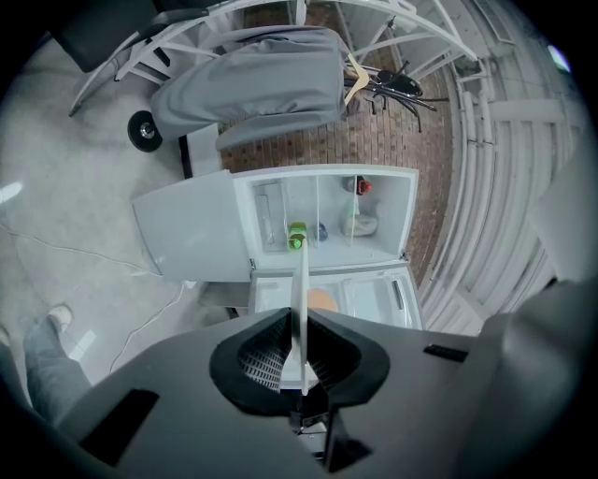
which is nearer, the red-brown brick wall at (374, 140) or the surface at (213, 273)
The surface at (213, 273)
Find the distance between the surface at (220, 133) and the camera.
85.2cm
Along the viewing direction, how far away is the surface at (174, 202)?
49.0cm
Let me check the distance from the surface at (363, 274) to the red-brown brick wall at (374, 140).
102.7cm
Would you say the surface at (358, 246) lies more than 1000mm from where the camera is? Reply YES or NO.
NO
